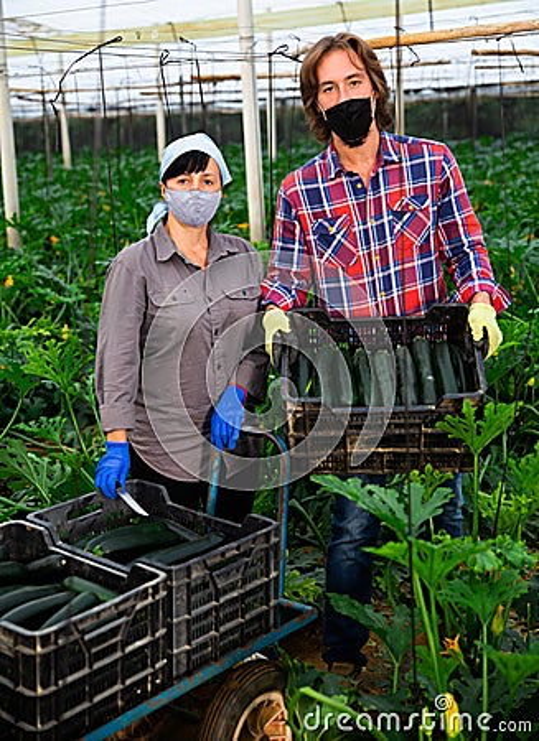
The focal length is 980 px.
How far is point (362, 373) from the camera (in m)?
2.980
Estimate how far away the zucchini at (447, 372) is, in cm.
301.2
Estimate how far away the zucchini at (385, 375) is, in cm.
294.7
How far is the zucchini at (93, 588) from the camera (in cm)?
250.6
